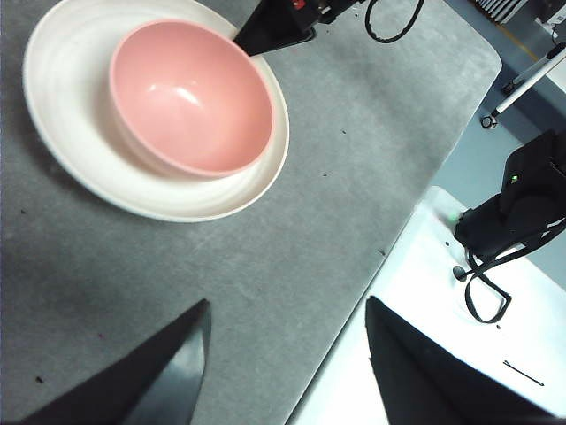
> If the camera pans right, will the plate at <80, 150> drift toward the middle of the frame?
no
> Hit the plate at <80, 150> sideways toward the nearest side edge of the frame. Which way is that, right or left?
left
